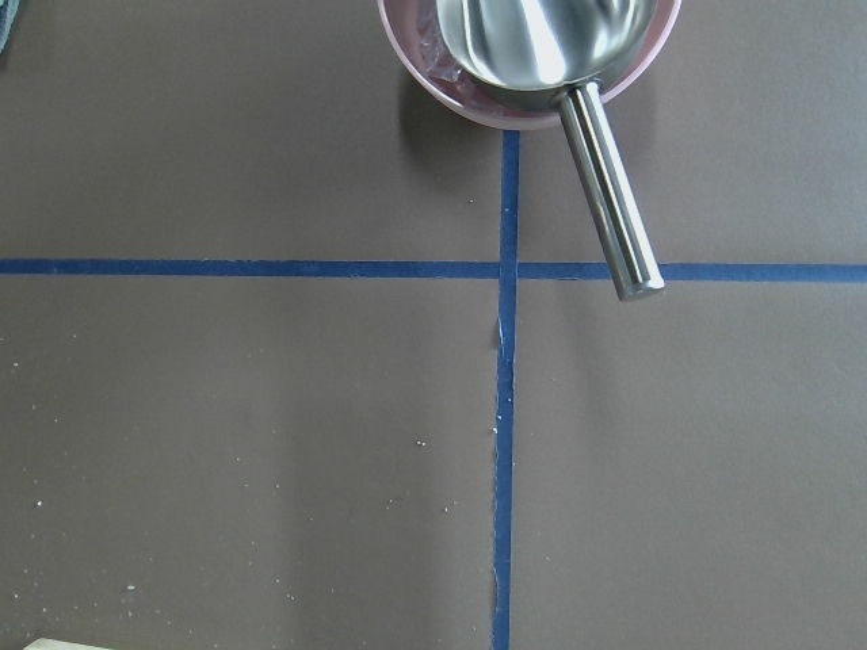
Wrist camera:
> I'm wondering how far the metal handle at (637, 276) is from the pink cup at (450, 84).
0.154 m.
